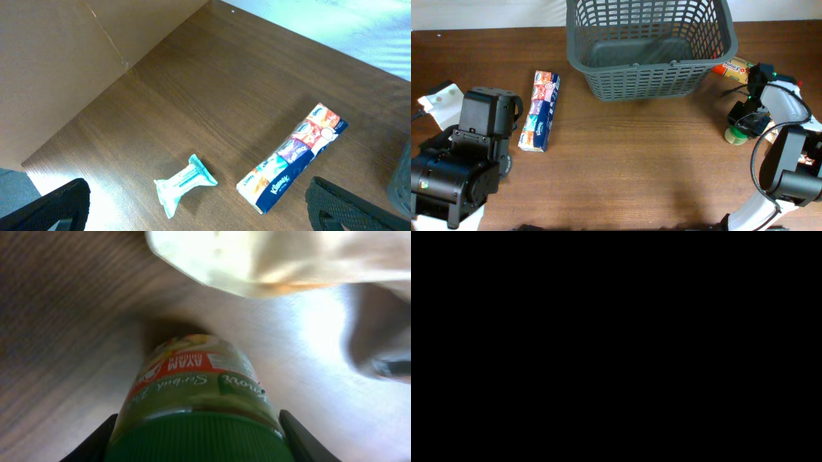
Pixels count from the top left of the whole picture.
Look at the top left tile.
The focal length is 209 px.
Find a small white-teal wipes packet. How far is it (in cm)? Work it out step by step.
Location: (183, 185)
Edges: (159, 201), (205, 167)
Size in pixels = √((205 − 159)² + (201 − 167)²) = 57 px
Real size ≈ 11.6 cm
Depth = focal length × real size ÷ size in pixels = 209 × 11.6 ÷ 57 = 42.5 cm
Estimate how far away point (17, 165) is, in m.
0.548
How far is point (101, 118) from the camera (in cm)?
58.7
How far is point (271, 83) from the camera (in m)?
0.574
